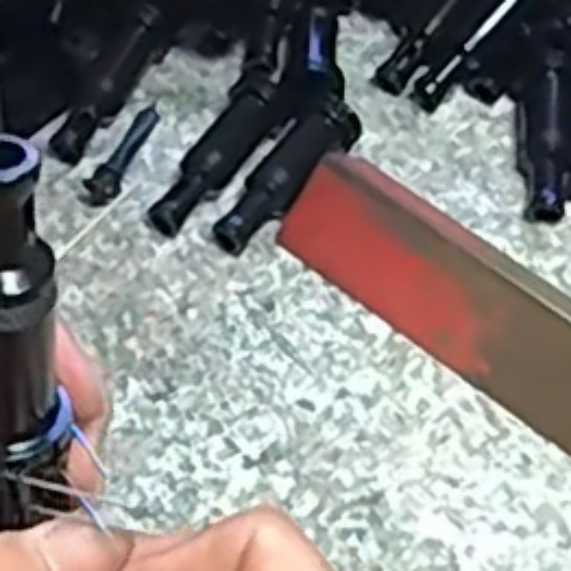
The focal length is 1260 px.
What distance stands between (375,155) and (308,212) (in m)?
0.05

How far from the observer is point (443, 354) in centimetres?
41.7

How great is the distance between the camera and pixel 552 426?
39.9cm

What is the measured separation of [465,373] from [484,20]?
0.463 feet

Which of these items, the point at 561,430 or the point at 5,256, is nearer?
the point at 5,256

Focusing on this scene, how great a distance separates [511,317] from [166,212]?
4.79 inches

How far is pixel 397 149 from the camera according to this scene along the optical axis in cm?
46.8

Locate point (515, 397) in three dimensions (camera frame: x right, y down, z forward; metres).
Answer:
(0.073, 0.035, 0.405)

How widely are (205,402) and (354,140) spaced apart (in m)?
0.11

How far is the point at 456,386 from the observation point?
411mm

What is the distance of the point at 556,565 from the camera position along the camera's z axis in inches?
14.87

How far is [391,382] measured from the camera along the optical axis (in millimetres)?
410

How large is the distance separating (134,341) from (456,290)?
0.11 metres

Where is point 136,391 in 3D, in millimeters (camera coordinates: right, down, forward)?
(-47, 33, 402)

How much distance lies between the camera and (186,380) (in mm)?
406

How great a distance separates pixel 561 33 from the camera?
474 mm

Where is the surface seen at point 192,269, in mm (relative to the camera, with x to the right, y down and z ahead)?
(-32, -6, 431)

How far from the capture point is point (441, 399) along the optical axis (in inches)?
16.05
